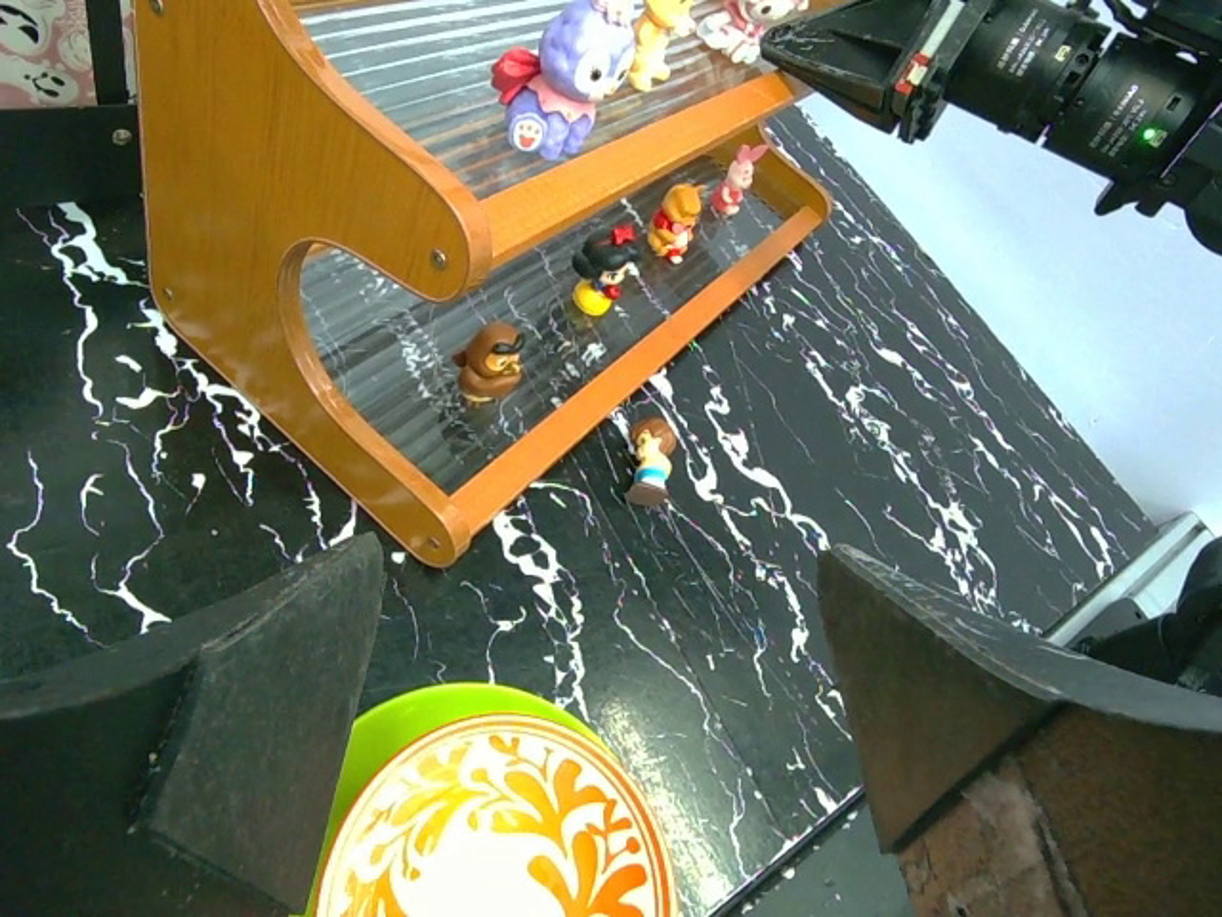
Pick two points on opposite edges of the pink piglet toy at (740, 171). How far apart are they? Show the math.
Physical size ~ 5.2 cm
Edges: (720, 213), (753, 147)
Size in pixels = sqrt((753 - 720)**2 + (213 - 147)**2) = 74 px
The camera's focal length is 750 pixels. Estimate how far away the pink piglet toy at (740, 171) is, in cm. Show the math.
Distance = focal length * physical size / size in pixels = 750 * 5.2 / 74 = 52.7 cm
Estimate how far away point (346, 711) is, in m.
0.126
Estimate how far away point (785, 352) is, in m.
0.552
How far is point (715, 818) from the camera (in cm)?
33.4
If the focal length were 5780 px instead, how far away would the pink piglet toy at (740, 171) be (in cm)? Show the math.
Distance = focal length * physical size / size in pixels = 5780 * 5.2 / 74 = 406.2 cm
